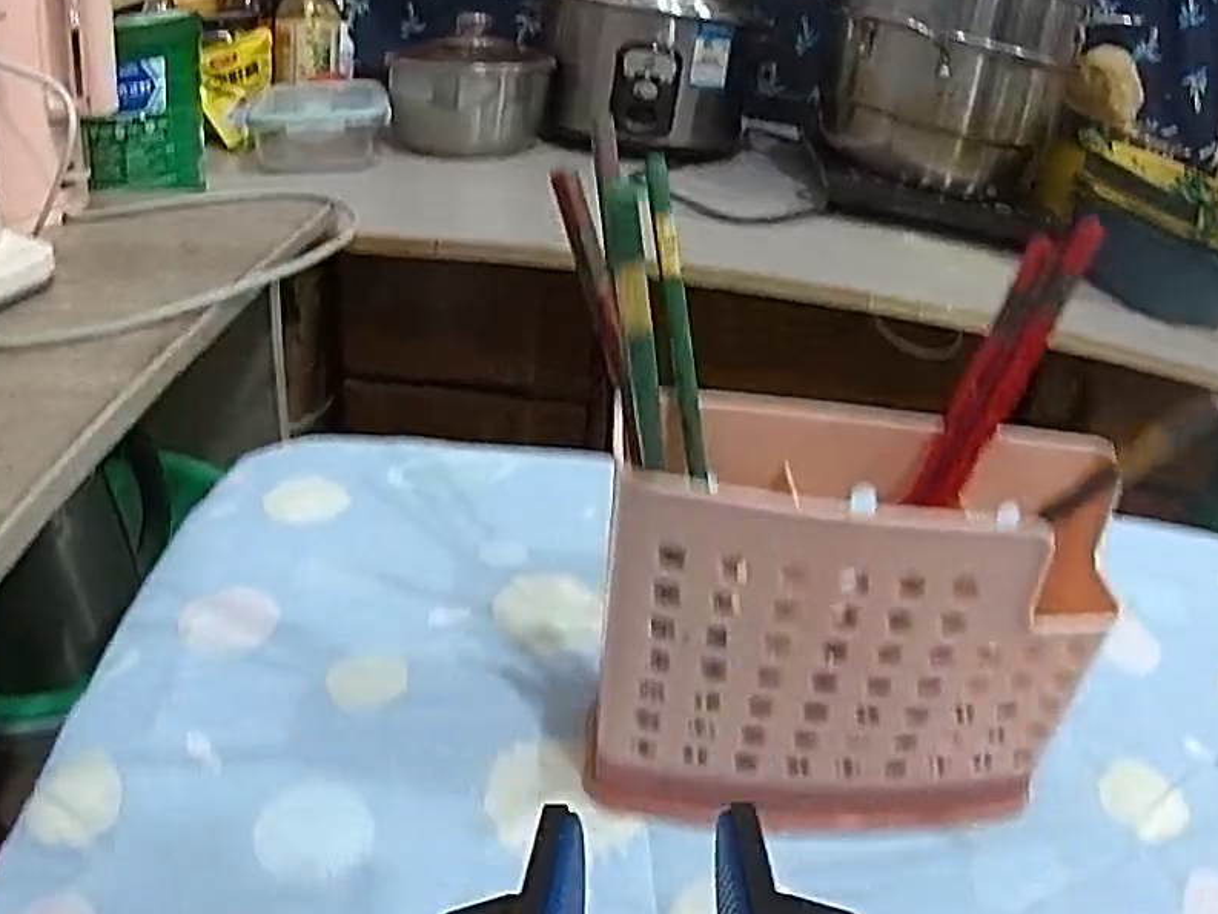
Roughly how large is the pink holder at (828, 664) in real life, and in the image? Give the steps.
Physical size: about 15.7 cm
Opposite edges: (841, 827), (878, 412)
Size in the image = sqrt((878 - 841)^2 + (827 - 412)^2) = 417 px
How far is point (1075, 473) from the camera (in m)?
0.332
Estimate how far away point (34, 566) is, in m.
0.558
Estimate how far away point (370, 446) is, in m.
0.545
